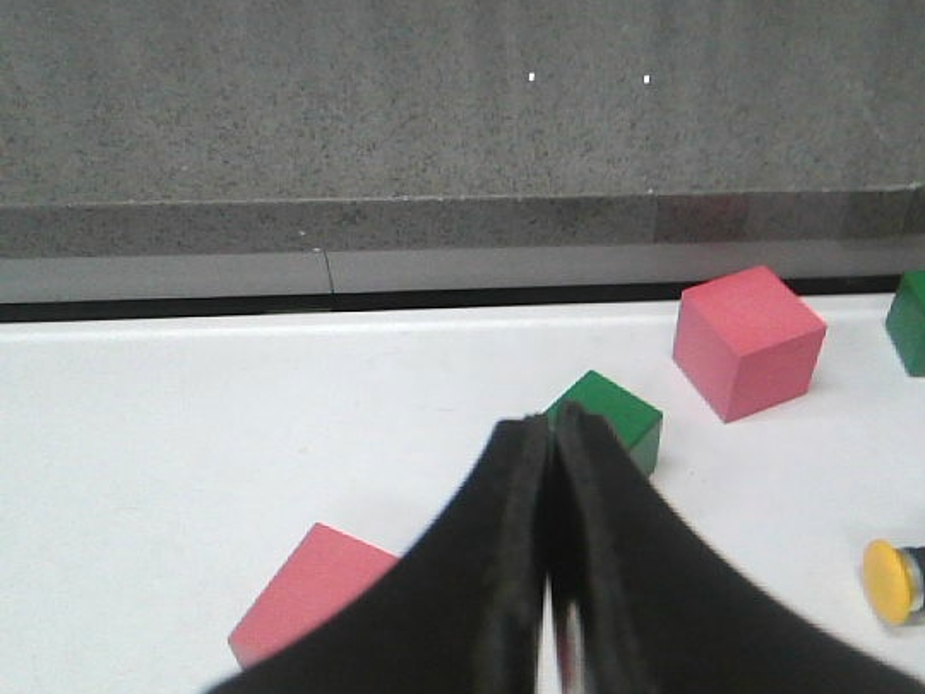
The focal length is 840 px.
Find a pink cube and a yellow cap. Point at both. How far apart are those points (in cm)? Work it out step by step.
Pink cube: pixel (747, 341), depth ≈ 47.0 cm
Yellow cap: pixel (888, 581), depth ≈ 39.8 cm
Gap in the image plane ≈ 11.7 cm
Depth gap = 47.0 − 39.8 = 7.2 cm
Total distance = √(gap in the image plane² + depth gap²) = √(11.7² + 7.2²) = 13.7 cm
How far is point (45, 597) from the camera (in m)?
0.417
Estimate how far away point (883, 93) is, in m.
0.611
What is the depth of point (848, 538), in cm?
44.6
